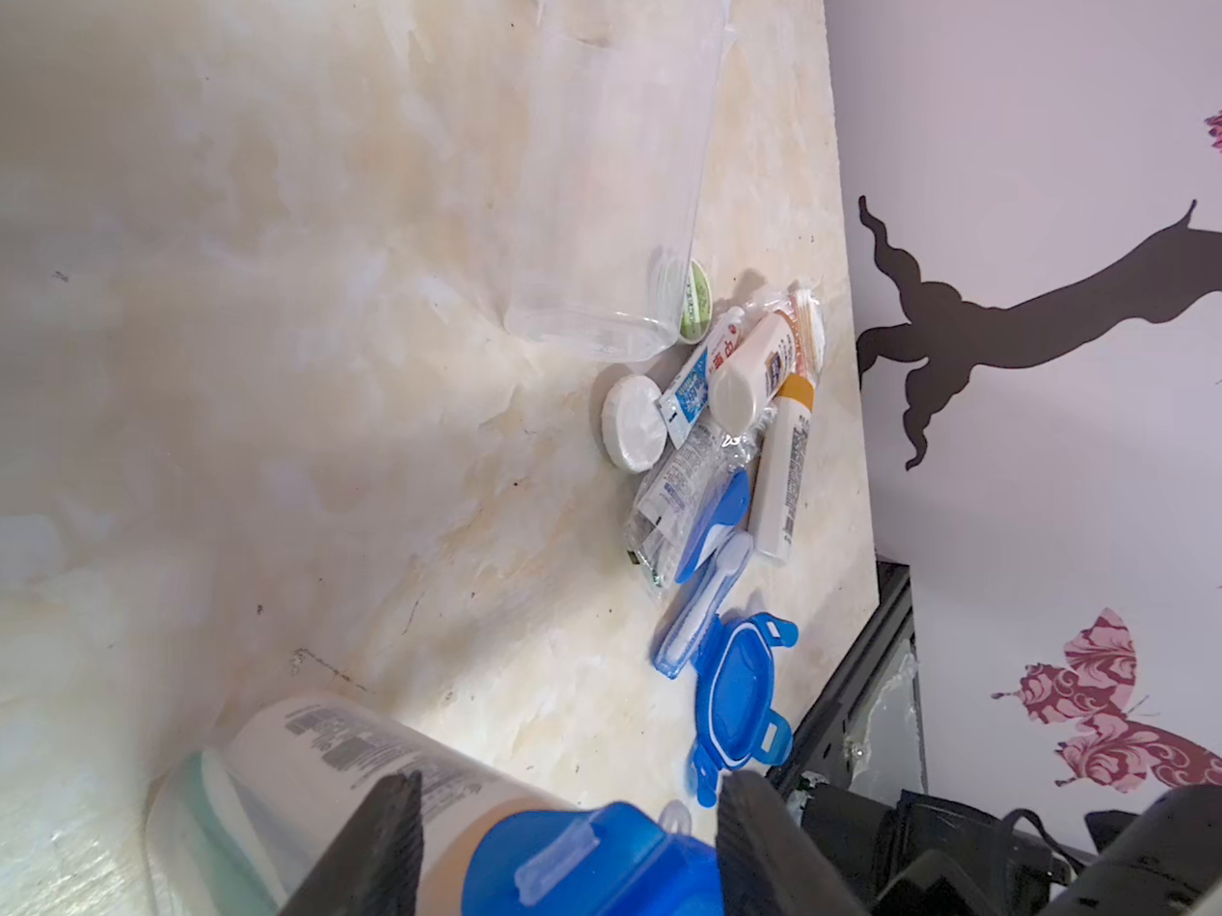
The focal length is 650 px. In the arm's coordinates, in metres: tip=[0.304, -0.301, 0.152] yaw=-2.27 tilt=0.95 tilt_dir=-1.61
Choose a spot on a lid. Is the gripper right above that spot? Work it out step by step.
Lid: at (590, 902)
Where the gripper would land: (212, 653)
Offset right in the picture: about 0.005 m
Offset up in the picture: about -0.013 m
Picture right, in the arm's axes = (cos(yaw), sin(yaw)) = (cos(-2.27), sin(-2.27)) = (-0.644, -0.765)
Picture up, in the arm's axes = (-sin(yaw), cos(yaw)) = (0.765, -0.644)
Move = offset right * picture right + offset up * picture up = 0.005 * (-0.644, -0.765) + (-0.013) * (0.765, -0.644) = (-0.013, 0.005) m
New position = tip + move = (0.304, -0.301) + (-0.013, 0.005) = (0.291, -0.296) m
Length of the move = sqrt((-0.013)^2 + 0.005^2) = 0.014 m
Lined up (within 0.02 m)? 0.014 < 0.02, so yes
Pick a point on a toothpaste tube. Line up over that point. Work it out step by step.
Toothpaste tube: at (681, 405)
Where the gripper would land: (212, 653)
Offset right in the picture: about 0.229 m
Offset up in the picture: about 0.085 m
Picture right, in the arm's axes = (cos(yaw), sin(yaw)) = (cos(-2.27), sin(-2.27)) = (-0.644, -0.765)
Picture up, in the arm's axes = (-sin(yaw), cos(yaw)) = (0.765, -0.644)
Move = offset right * picture right + offset up * picture up = 0.229 * (-0.644, -0.765) + 0.085 * (0.765, -0.644) = (-0.082, -0.230) m
New position = tip + move = (0.304, -0.301) + (-0.082, -0.230) = (0.222, -0.531) m
Length of the move = sqrt((-0.082)^2 + (-0.230)^2) = 0.244 m
Lined up before the move (within 0.02 m)? 0.244 >= 0.02, so no
